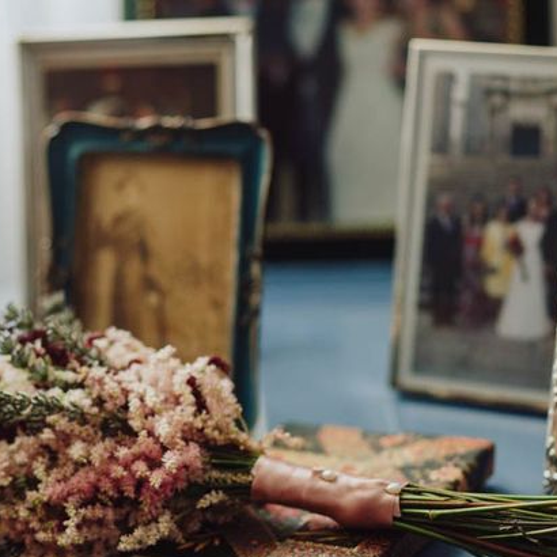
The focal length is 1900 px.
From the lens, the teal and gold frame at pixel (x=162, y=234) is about 1.26 m away.
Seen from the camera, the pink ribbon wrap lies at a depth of 1.04 m.
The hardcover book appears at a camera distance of 1.04 m.
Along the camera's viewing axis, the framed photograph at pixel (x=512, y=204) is 1.23 m out.
